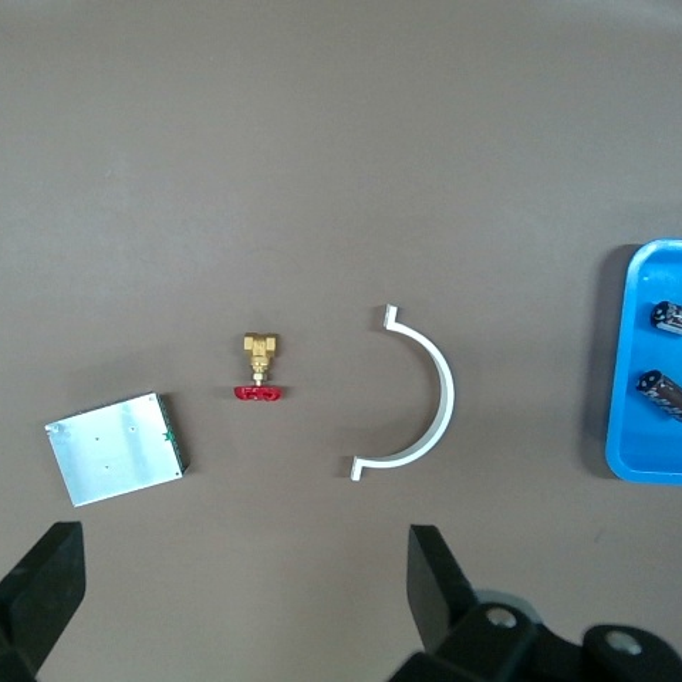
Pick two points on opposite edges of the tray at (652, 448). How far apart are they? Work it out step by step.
Real size: about 26.4 cm
Edge pixels: (667, 239), (667, 483)
Size in the image = 483 - 239 = 244 px
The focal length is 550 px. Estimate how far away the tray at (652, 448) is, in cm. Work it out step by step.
Distance from the camera = focal length * real size / size in the image = 550 * 26.4 / 244 = 59.5 cm
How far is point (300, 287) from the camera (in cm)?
61.4
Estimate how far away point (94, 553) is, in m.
0.654
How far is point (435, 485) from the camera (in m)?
0.635
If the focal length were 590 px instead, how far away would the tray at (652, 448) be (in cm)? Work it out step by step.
Distance from the camera = focal length * real size / size in the image = 590 * 26.4 / 244 = 63.8 cm
